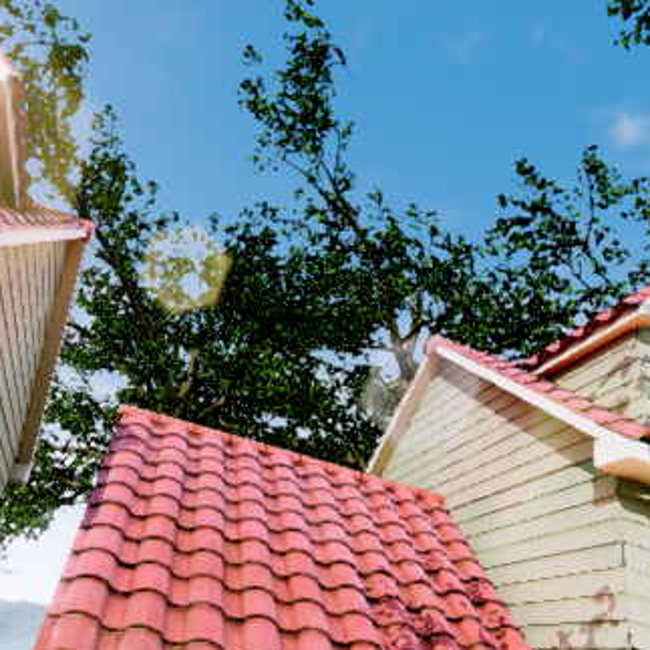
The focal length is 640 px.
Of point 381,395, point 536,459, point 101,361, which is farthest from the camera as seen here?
point 101,361

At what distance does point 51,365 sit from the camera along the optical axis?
1163 cm

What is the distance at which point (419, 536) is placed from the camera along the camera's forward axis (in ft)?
29.9

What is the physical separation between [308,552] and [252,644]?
5.98ft

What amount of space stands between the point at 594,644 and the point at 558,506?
5.27 ft

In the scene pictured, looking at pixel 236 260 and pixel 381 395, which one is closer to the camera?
pixel 236 260

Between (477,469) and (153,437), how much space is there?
15.9 feet

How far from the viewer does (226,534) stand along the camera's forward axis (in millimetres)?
7389

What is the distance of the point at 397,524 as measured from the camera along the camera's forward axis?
9.09 metres

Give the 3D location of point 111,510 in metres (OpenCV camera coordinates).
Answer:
(-2.33, 2.02, 6.87)

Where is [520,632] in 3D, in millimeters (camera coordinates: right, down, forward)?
(2274, 3629, 7757)

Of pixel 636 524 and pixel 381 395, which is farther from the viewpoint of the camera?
pixel 381 395

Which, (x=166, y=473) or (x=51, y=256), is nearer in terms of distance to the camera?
(x=166, y=473)

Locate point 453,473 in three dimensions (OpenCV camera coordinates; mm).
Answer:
(2046, 2406, 10544)

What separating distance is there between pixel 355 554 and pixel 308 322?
10161 millimetres

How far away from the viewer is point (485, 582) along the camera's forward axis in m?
8.50

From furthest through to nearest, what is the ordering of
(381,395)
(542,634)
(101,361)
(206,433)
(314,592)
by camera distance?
(101,361)
(381,395)
(206,433)
(542,634)
(314,592)

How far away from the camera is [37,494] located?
21.2 m

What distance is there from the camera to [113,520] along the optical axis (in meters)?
6.70

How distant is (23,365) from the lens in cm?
1010

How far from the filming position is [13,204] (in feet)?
26.4

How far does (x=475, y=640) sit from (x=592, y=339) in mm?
4124

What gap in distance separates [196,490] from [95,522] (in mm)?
1631
